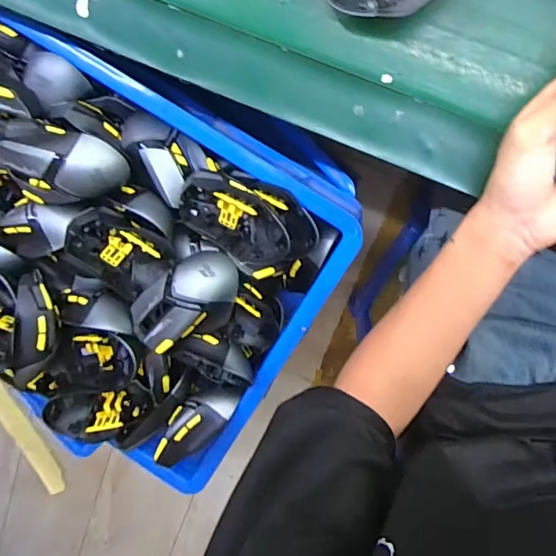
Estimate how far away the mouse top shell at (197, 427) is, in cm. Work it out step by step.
Edges: (156, 463), (230, 388)
Physical span ~ 11.8 cm
Span in the image = sqrt((230 - 156)**2 + (463 - 388)**2) = 105 px
Focal length ~ 450 px
Depth = focal length * physical span / span in the image = 450 * 11.8 / 105 = 50.6 cm
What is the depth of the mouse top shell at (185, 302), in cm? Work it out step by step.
Edges: (132, 324), (239, 274)
Physical span ~ 11.7 cm
Span in the image = sqrt((239 - 132)**2 + (324 - 274)**2) = 118 px
Depth = focal length * physical span / span in the image = 450 * 11.7 / 118 = 44.6 cm
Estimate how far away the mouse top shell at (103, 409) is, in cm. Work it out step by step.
Edges: (44, 422), (152, 404)
Physical span ~ 12.7 cm
Span in the image = sqrt((152 - 44)**2 + (422 - 404)**2) = 109 px
Depth = focal length * physical span / span in the image = 450 * 12.7 / 109 = 52.4 cm
